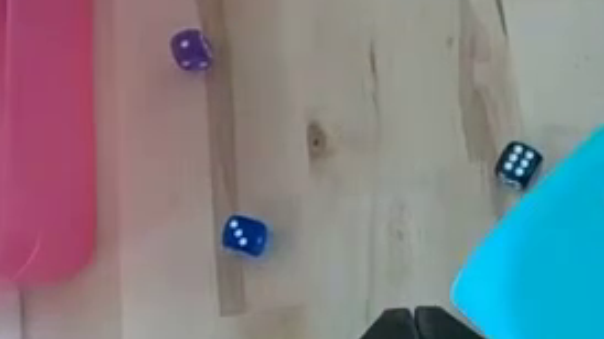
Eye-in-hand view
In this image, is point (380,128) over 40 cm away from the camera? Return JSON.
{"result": false}
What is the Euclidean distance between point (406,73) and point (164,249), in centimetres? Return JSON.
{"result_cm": 12.6}
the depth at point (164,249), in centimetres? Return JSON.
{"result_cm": 30.6}
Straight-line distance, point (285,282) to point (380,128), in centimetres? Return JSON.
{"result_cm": 7.3}
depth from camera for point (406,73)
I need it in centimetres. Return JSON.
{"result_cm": 29.5}
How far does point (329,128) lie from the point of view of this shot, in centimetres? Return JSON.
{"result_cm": 29.9}
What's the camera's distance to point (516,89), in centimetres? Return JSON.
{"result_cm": 27.9}
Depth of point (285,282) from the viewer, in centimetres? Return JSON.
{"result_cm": 28.6}
